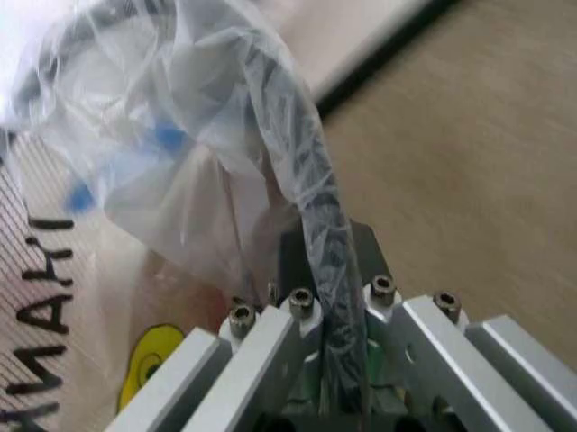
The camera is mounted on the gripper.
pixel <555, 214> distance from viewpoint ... 291 millimeters
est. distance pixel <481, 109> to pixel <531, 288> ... 173 millimeters
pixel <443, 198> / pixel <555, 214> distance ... 109 millimeters
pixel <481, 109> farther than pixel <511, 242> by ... 52 millimeters
